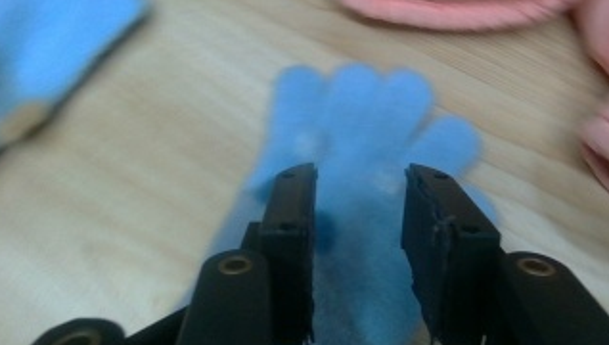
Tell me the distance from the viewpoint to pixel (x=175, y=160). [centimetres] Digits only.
15.4
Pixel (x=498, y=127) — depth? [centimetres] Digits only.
15.2
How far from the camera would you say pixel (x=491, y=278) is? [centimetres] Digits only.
7.0
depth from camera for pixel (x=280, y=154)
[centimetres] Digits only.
14.4
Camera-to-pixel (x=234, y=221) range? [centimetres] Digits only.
14.4
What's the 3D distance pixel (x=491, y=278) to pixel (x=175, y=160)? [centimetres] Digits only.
11.7
